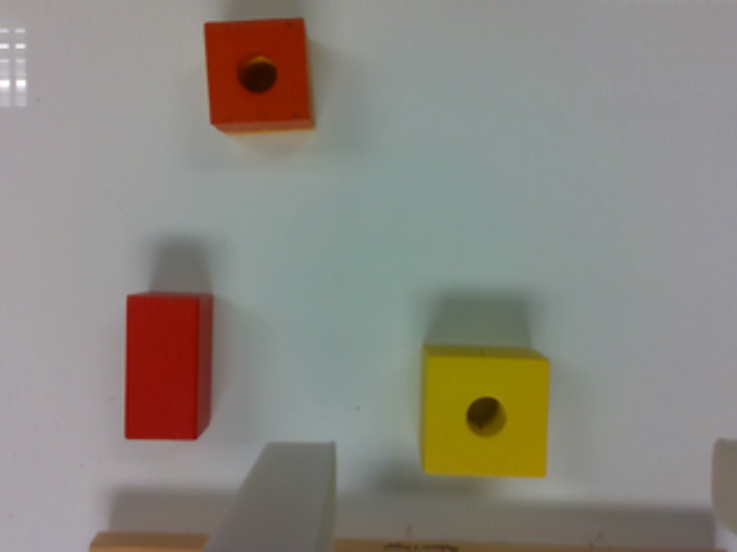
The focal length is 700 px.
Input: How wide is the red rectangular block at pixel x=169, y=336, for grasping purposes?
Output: roughly 3.3 centimetres
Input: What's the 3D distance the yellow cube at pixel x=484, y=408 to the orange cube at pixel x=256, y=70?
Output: roughly 16.6 centimetres
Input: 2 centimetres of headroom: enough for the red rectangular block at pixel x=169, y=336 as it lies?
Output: no
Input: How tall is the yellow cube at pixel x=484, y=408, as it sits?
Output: roughly 3.5 centimetres
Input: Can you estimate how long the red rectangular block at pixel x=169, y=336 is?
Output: roughly 5.7 centimetres
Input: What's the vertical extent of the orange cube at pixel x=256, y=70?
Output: roughly 2.6 centimetres
